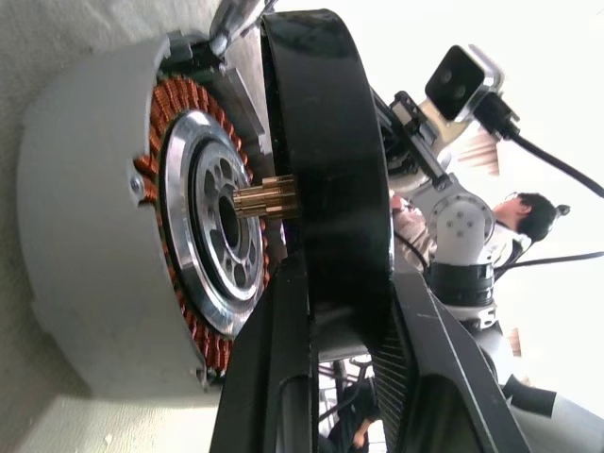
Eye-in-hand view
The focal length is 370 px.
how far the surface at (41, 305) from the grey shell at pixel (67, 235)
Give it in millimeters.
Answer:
about 17 mm
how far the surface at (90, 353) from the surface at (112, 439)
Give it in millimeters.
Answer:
about 26 mm
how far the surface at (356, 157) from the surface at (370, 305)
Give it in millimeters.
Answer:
about 29 mm
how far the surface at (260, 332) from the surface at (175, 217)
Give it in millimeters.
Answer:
about 35 mm
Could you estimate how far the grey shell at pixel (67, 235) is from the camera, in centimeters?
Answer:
about 7.4 cm
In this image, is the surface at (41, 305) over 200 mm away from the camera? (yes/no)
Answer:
no
